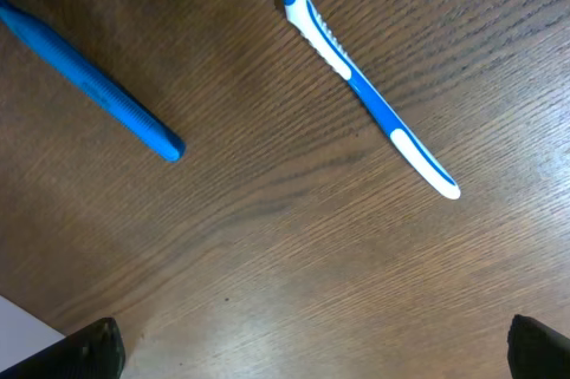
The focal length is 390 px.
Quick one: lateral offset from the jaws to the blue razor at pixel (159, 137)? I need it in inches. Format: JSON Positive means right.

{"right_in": -2.9}

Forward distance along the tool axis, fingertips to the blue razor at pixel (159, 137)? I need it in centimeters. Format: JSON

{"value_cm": 11.1}

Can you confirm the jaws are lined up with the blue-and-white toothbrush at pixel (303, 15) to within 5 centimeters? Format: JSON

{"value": false}

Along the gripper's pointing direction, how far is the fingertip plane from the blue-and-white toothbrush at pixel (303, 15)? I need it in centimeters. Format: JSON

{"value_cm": 9.7}

